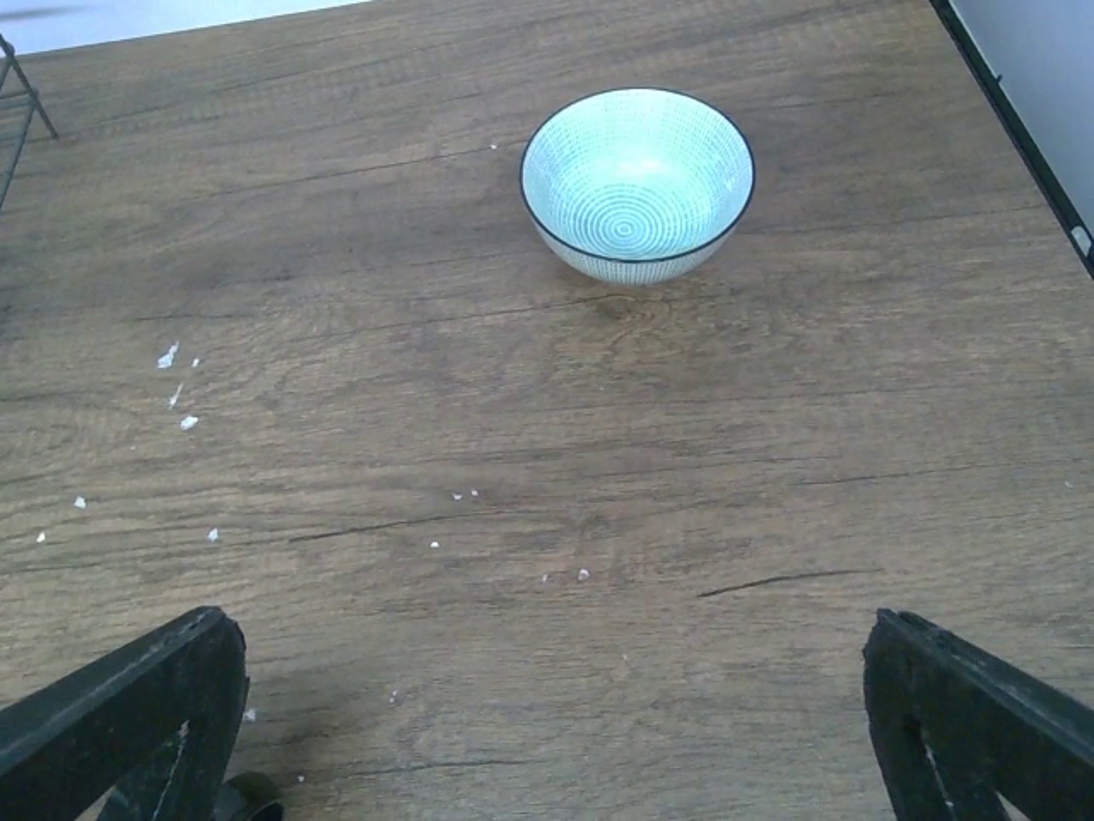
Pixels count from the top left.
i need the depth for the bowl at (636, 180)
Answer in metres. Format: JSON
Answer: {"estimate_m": 0.365}
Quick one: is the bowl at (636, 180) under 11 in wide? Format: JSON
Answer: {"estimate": true}
